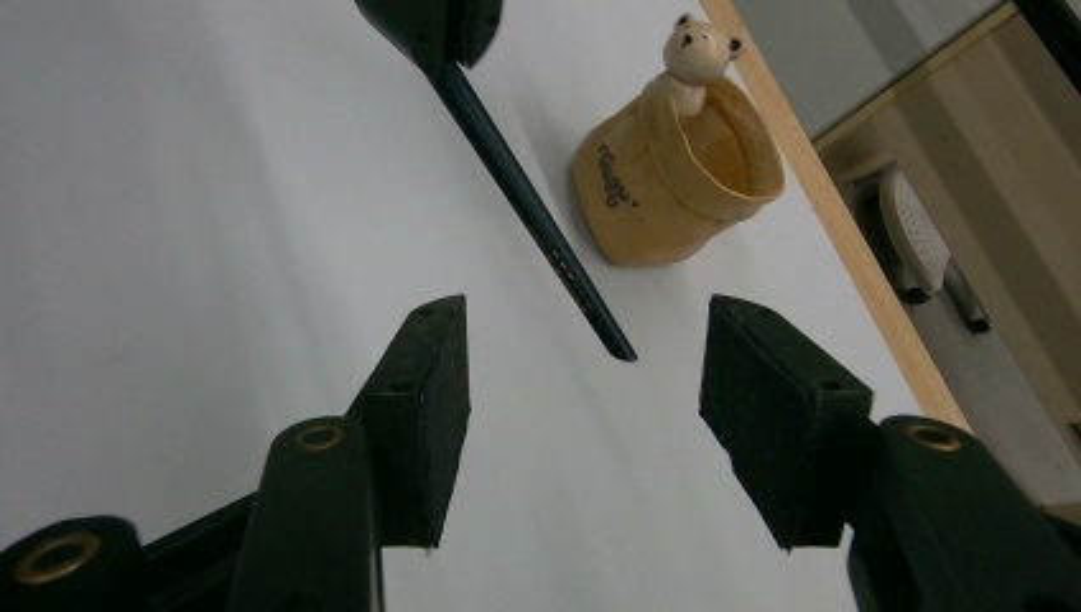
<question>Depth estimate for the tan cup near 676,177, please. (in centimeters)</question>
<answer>23.7 cm</answer>
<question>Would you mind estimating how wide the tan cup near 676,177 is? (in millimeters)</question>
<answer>98 mm</answer>
